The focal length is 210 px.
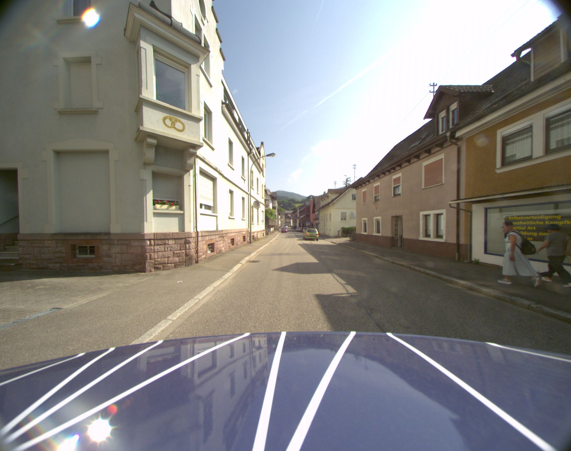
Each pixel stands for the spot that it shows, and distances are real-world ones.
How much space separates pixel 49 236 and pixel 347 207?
30218 mm

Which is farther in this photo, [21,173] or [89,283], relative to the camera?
[21,173]

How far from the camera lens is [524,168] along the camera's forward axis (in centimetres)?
644

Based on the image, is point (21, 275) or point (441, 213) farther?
point (441, 213)

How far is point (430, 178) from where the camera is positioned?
10.6 meters

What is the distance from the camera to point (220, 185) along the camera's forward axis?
36.7ft

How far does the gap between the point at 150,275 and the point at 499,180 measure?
1236cm

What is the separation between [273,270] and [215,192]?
540 centimetres

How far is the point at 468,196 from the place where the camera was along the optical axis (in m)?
8.32

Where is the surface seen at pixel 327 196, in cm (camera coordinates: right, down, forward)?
(742, -509, 3635)

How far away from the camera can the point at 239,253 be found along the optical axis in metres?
12.1

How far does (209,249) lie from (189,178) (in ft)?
12.0

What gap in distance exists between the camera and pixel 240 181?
15788 millimetres

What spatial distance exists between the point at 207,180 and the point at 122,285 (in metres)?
5.77

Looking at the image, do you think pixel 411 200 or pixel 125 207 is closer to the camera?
pixel 125 207

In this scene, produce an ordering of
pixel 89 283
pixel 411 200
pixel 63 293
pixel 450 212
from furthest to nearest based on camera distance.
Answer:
pixel 411 200, pixel 450 212, pixel 89 283, pixel 63 293

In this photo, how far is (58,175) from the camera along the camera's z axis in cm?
695

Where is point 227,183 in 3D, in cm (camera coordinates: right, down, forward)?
(-357, -253, 1251)

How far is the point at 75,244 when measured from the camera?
6.75m

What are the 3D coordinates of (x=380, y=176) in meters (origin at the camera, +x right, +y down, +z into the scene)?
(7.16, -3.69, 15.58)

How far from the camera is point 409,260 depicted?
10.2 m

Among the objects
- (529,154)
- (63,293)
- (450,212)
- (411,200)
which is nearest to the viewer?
(63,293)

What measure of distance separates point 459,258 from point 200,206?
37.2ft
